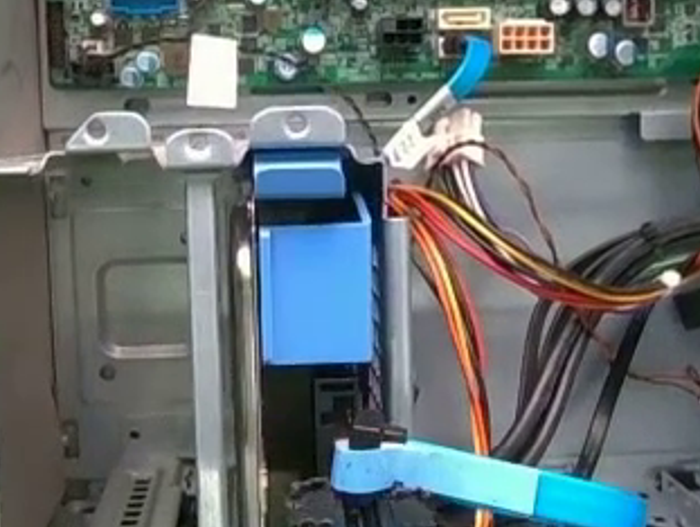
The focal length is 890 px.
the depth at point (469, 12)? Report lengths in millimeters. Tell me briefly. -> The distance between the lens and point (469, 12) is 304 mm.
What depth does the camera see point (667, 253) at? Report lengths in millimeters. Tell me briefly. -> From the viewpoint of this photo, point (667, 253) is 285 mm away.
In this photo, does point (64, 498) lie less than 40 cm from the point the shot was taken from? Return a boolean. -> true
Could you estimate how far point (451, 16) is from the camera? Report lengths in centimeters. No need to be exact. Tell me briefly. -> Point (451, 16) lies at roughly 30 cm from the camera.
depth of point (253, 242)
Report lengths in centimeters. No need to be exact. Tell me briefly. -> In camera coordinates, point (253, 242) has a depth of 17 cm.
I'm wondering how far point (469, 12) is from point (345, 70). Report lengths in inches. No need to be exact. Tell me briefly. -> The 3D distance between point (345, 70) and point (469, 12) comes to 2 in.
